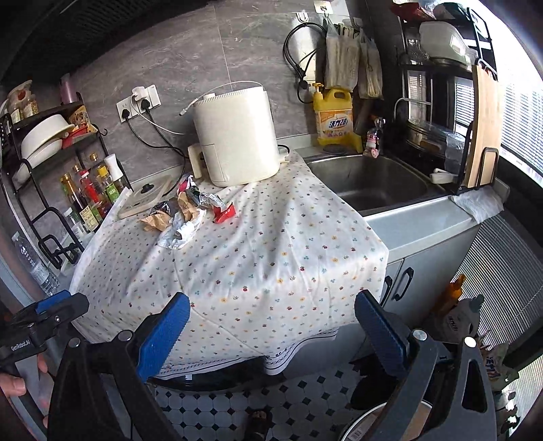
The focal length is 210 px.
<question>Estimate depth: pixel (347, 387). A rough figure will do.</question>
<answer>0.80 m</answer>
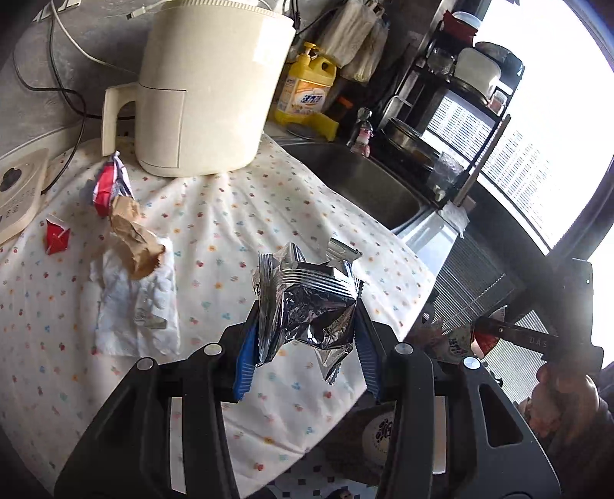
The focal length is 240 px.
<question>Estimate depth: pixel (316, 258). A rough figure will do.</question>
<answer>0.28 m</answer>
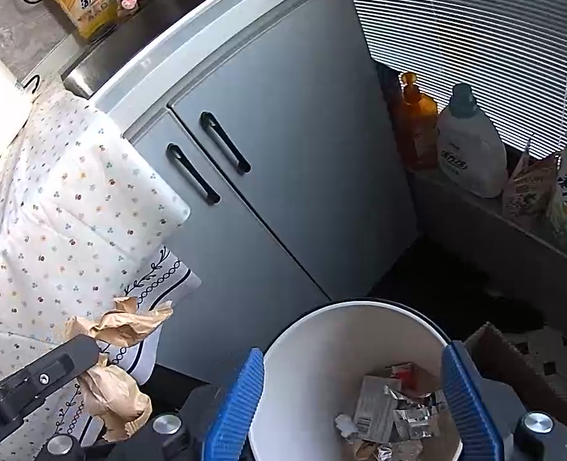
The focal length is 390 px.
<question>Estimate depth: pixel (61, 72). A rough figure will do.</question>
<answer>0.72 m</answer>
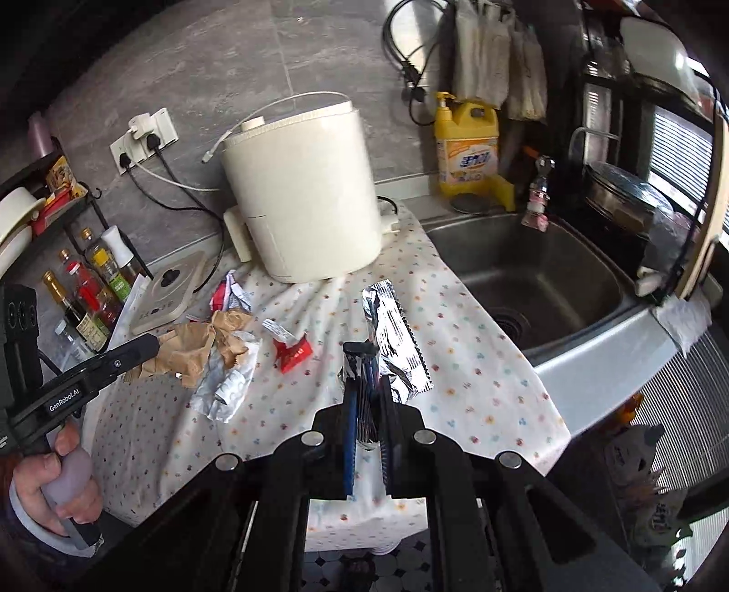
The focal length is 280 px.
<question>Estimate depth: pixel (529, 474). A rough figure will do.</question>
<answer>0.05 m</answer>
